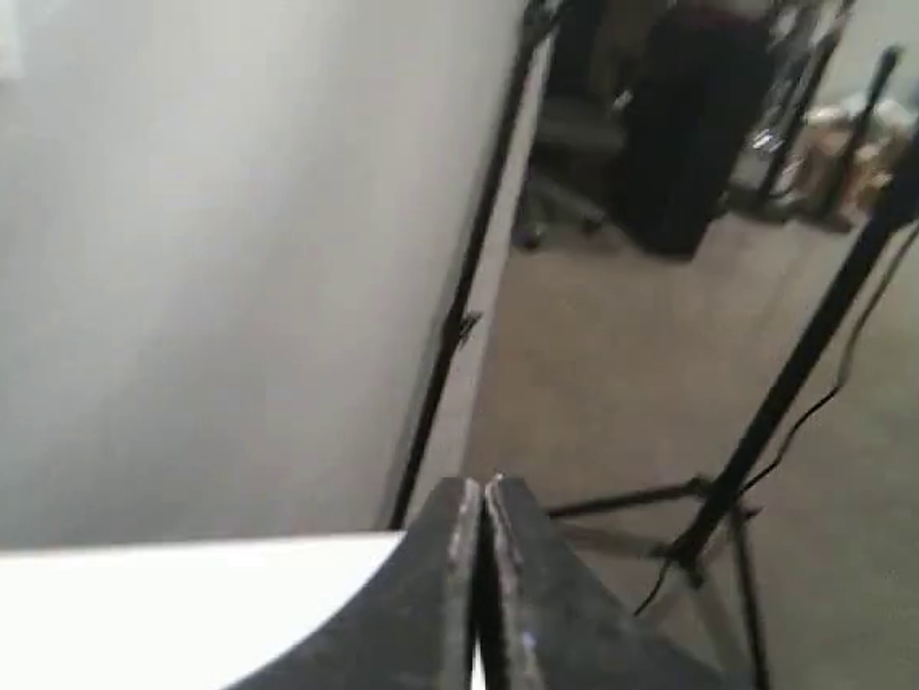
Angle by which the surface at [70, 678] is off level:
0°
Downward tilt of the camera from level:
30°
